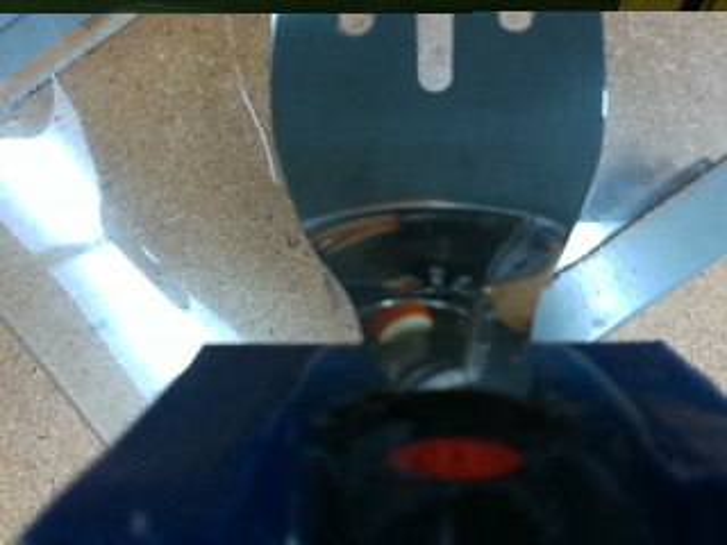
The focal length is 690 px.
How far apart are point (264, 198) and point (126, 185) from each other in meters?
0.050

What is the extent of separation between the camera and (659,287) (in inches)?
7.81

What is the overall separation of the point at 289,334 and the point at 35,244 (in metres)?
0.098

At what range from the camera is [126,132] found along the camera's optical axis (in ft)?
0.823

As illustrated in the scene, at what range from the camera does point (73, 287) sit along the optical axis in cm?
25.6

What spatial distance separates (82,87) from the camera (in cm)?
24.9

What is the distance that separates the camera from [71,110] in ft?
0.818

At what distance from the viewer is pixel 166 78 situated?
249 mm

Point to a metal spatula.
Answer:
(444, 114)

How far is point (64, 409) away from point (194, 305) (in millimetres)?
63

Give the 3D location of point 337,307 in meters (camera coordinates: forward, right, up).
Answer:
(0.260, -0.014, -0.014)

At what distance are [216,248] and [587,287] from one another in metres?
0.132

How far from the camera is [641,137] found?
25.5 centimetres

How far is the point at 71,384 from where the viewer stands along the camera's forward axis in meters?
0.260

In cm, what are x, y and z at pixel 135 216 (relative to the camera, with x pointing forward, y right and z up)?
(25.4, -8.7, 2.0)
